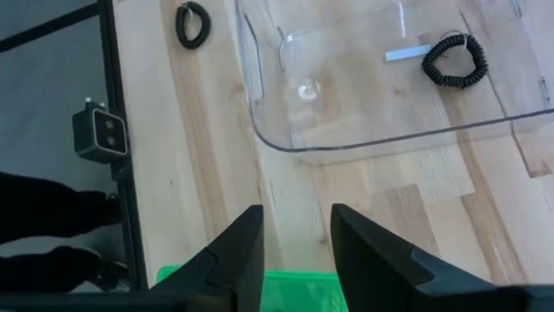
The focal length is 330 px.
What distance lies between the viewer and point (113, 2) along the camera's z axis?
1.371 feet

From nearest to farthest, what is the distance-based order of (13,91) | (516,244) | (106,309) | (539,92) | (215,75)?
(106,309), (516,244), (539,92), (215,75), (13,91)

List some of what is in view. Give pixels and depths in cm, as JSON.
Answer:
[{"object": "green tray", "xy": [300, 291], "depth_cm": 29.2}]

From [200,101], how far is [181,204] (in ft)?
0.367

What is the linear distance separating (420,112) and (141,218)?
295 mm

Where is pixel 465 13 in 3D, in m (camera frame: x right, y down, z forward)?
(0.178, -0.134, 0.321)

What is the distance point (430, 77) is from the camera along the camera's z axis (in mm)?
308

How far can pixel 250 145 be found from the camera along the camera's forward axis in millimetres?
338

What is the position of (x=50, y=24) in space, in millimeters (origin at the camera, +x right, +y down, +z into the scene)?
(-1104, -643, 1621)

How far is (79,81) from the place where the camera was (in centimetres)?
149.3

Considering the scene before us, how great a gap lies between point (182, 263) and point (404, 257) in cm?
29.4

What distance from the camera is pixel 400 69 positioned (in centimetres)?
32.3

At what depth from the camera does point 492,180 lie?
0.284m

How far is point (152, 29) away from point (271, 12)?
14.4cm

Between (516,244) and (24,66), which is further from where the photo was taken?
(24,66)

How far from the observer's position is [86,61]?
1512 mm

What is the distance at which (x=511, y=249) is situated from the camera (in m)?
0.270

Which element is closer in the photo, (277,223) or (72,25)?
(277,223)
